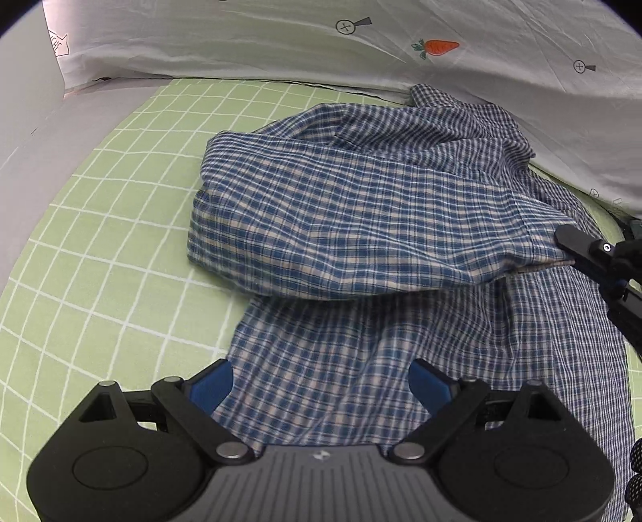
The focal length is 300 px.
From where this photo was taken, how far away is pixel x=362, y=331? About 20.9 cm
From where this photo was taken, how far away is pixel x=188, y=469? About 5.1 cm
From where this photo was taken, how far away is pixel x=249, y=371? About 18.5 cm
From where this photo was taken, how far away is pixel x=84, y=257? About 20.1 cm
